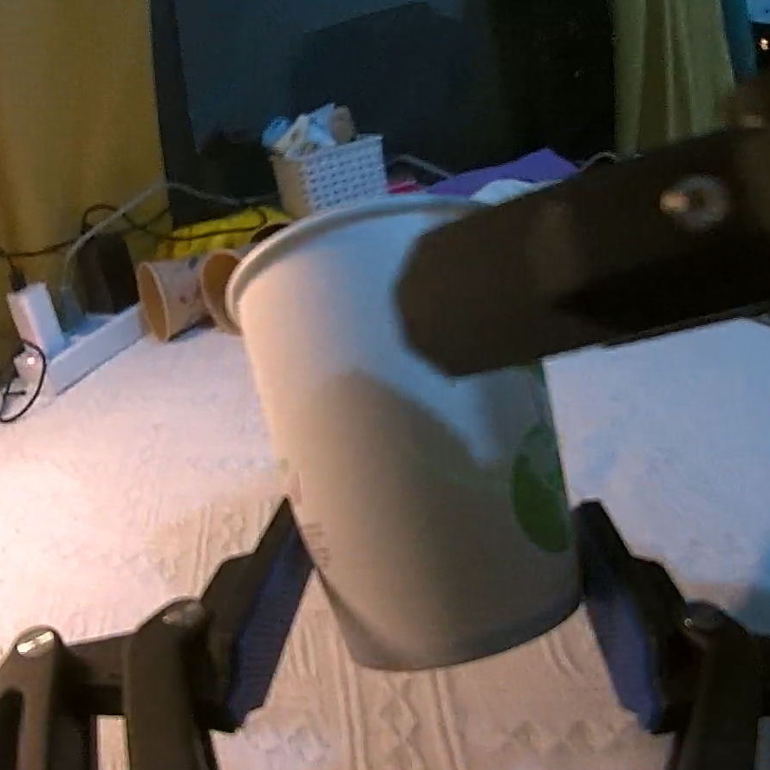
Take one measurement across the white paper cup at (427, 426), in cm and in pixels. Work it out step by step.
Real size ≈ 5.1 cm
Edge pixels: (284, 472), (546, 389)
Apparent size = √((546 - 284)² + (472 - 389)²) = 275 px
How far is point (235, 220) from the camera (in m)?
0.487
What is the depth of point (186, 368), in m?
0.370
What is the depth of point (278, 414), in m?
0.094
